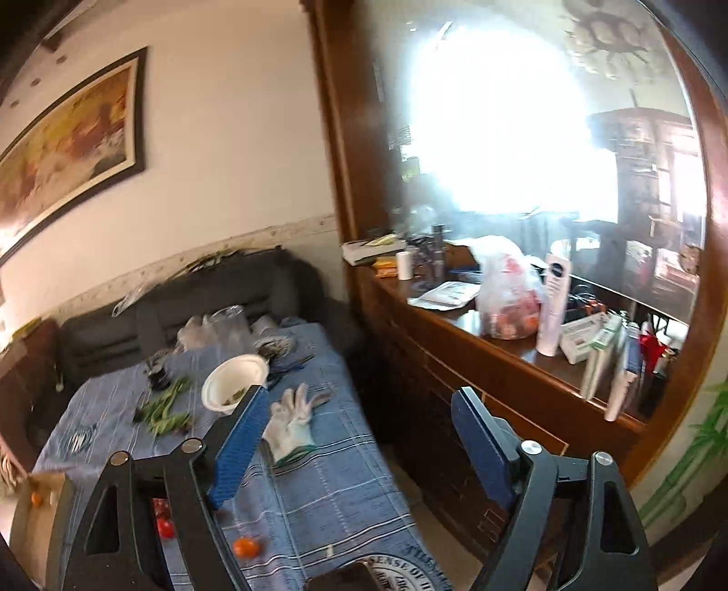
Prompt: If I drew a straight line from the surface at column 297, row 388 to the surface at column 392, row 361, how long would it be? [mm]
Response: 433 mm

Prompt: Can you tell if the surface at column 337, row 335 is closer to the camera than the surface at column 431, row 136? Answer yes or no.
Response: no

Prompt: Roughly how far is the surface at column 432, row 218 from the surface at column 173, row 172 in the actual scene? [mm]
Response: Roughly 1461 mm in a straight line.

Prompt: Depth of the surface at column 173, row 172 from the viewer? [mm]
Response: Somewhere near 1216 mm.

